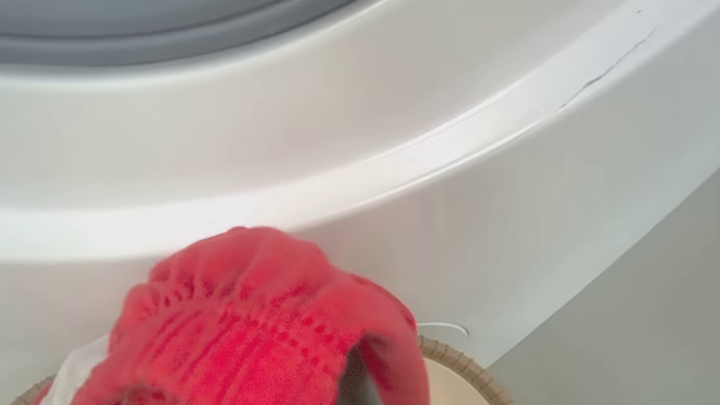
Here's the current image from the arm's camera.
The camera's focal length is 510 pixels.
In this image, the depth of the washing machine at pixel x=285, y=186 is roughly 9 inches.
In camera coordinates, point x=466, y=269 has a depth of 11 inches.
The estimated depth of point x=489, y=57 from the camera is 8 inches.
